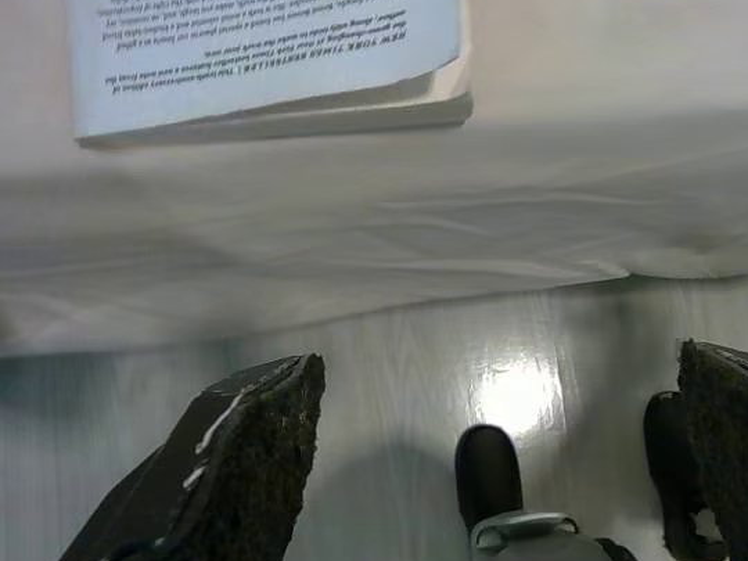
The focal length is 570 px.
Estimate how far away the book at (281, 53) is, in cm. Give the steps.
True size ~ 14.4 cm
Edge pixels: (71, 65), (469, 43)
Size in the image = sqrt((469 - 71)**2 + (65 - 43)**2) = 399 px
Depth = focal length * true size / size in the image = 570 * 14.4 / 399 = 20.6 cm
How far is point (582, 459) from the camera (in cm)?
63.5
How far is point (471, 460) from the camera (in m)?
0.612
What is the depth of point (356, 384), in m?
0.642
